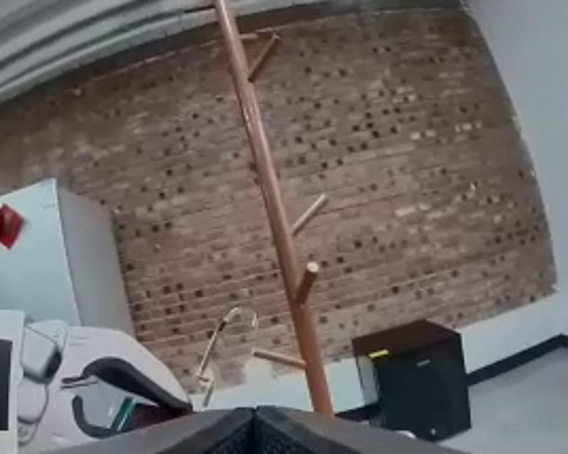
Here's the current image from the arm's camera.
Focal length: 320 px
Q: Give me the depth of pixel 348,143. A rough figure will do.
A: 69in
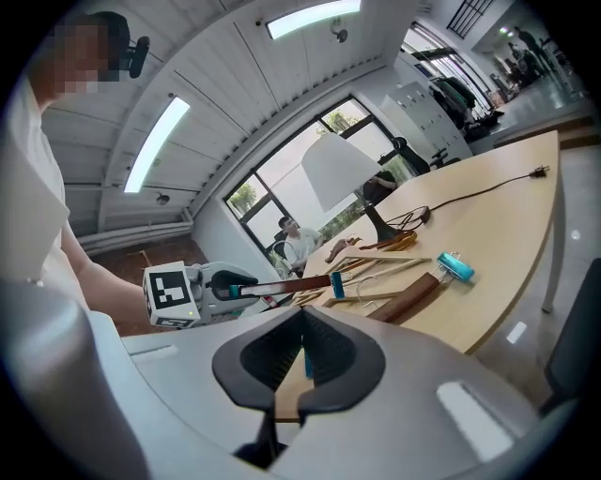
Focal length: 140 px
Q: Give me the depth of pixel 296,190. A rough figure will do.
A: 102in
